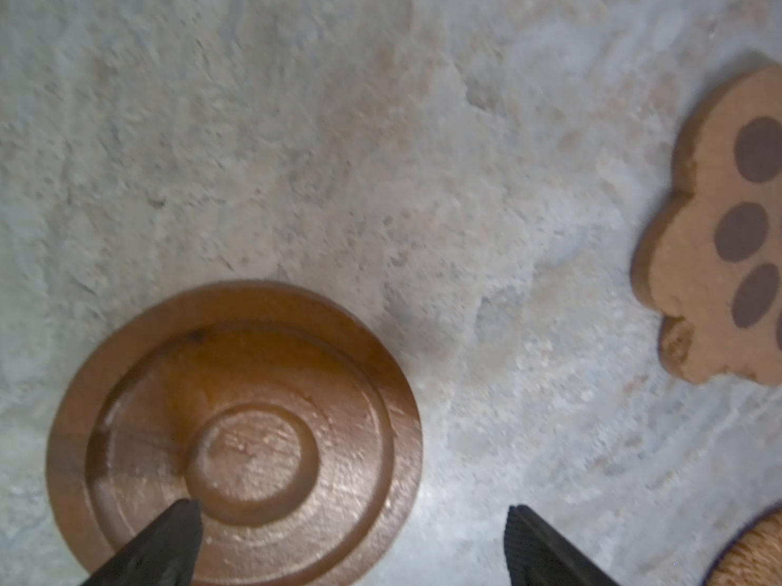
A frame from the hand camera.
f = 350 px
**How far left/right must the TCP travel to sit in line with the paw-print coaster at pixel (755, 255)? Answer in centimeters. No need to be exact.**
right by 15 centimeters

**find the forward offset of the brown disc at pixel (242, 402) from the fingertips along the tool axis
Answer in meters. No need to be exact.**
about 0.02 meters

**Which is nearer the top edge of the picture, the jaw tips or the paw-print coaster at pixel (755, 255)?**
the paw-print coaster at pixel (755, 255)

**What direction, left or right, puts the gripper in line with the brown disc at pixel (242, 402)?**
left

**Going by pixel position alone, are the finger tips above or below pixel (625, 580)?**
above

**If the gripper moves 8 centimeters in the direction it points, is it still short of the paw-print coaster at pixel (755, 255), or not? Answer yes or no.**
no

